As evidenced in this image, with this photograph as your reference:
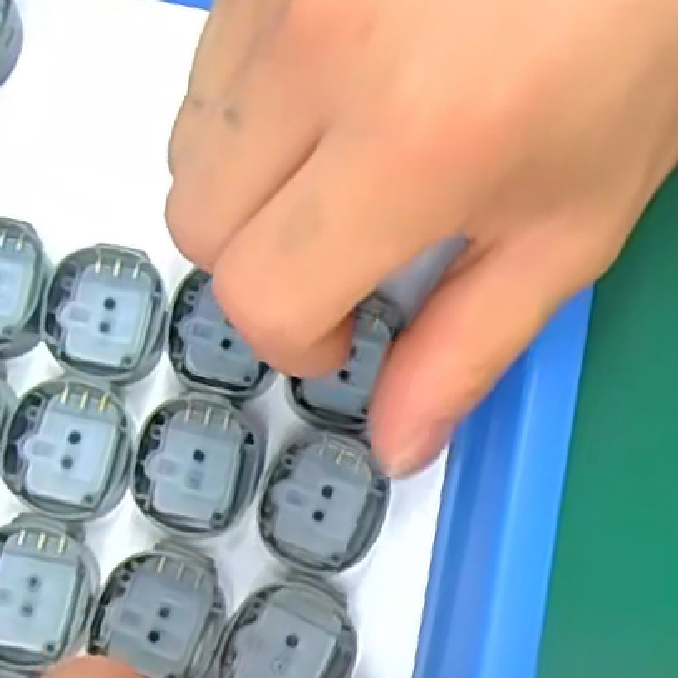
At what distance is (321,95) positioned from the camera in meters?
0.156

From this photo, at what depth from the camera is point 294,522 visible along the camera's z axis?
0.209 m

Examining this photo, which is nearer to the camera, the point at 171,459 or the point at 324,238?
the point at 324,238

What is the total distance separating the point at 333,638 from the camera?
203 millimetres

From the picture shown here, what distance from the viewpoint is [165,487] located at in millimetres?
209

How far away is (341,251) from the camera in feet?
0.517

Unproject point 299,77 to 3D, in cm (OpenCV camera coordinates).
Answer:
(-0.6, -4.0, 15.9)

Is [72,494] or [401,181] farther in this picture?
[72,494]

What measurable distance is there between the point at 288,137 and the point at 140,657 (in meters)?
0.105

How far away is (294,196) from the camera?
0.158 metres

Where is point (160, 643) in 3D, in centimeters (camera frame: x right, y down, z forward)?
(-3.5, 6.0, 20.1)

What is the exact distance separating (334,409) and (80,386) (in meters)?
0.053

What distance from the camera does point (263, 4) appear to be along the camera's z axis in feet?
0.569

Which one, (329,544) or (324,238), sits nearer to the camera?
(324,238)

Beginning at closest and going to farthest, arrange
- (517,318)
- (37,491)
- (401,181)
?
(401,181)
(517,318)
(37,491)

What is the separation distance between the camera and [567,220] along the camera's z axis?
173 millimetres

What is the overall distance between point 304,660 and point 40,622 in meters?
0.052

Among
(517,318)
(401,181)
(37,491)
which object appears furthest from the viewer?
(37,491)

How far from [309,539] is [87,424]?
2.03 inches

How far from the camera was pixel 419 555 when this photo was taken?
21.6 cm

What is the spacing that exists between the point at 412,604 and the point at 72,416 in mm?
80

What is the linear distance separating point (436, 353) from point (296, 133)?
5.0cm

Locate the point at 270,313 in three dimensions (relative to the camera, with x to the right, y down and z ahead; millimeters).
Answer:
(-11, -4, 163)
